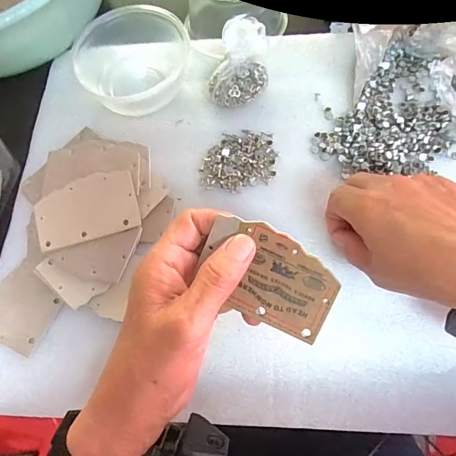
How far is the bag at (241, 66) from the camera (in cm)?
36.9
